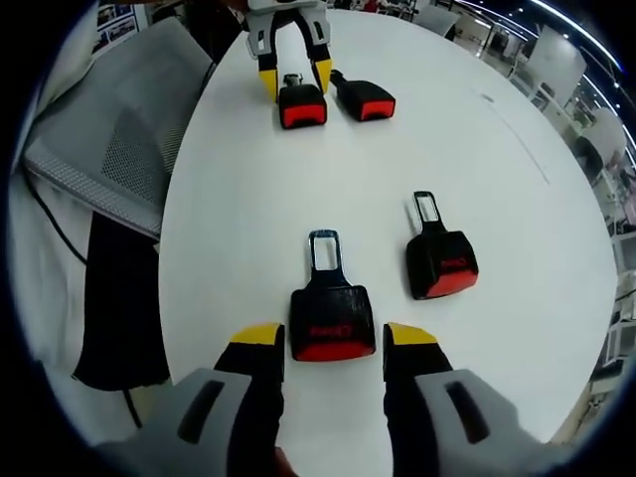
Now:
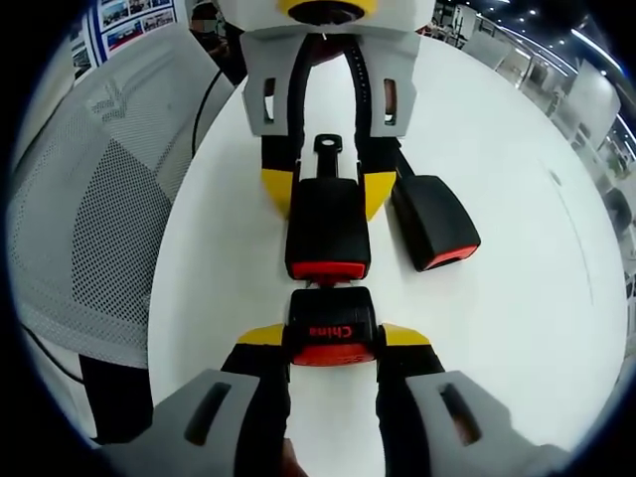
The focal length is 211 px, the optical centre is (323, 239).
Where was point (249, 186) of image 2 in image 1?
[243, 102]
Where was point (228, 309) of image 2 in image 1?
[234, 154]
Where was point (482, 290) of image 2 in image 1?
[411, 135]
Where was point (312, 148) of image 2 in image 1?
[281, 80]
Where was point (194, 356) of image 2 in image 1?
[206, 189]
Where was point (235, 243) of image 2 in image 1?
[237, 126]
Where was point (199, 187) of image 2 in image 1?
[205, 111]
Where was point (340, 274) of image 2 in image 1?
[305, 117]
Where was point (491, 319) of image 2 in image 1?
[425, 151]
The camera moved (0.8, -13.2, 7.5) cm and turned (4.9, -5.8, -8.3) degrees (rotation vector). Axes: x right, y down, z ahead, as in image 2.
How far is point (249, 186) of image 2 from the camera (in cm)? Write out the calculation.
Same point in image 1: (243, 102)
Lens distortion: too large to triangulate
Depth ≈ 18.3 cm
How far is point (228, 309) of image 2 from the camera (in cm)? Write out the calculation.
Same point in image 1: (234, 154)
Lens distortion: too large to triangulate
Depth ≈ 13.3 cm
